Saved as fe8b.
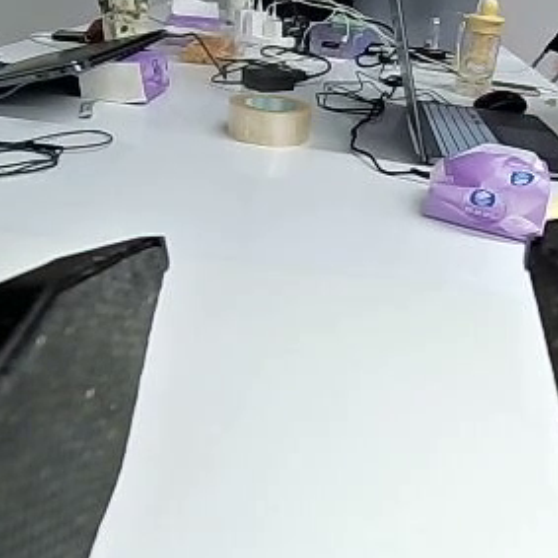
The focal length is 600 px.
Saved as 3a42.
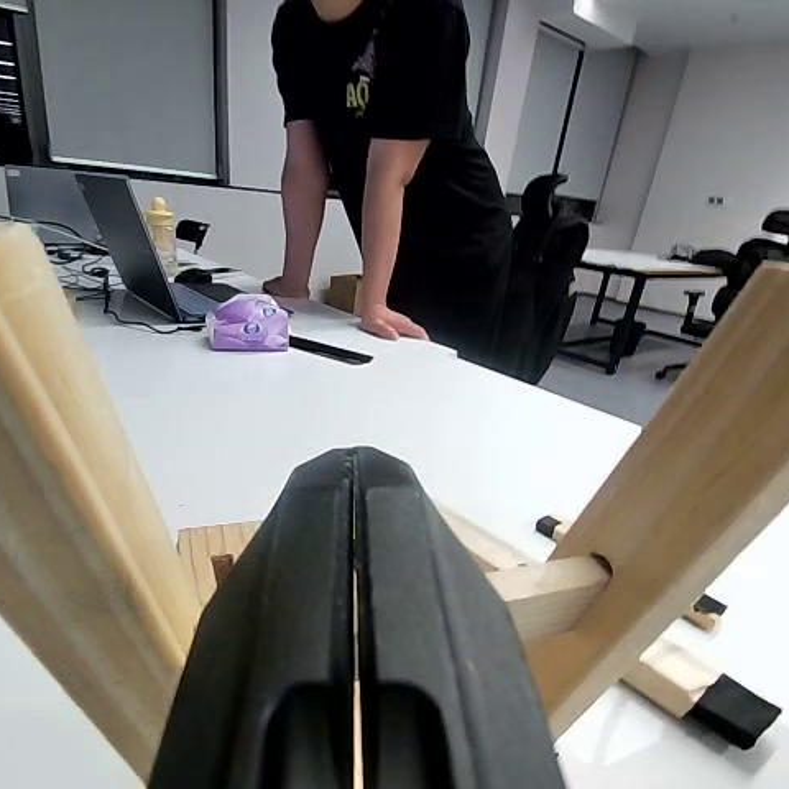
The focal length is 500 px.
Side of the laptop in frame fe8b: right.
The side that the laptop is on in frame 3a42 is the left.
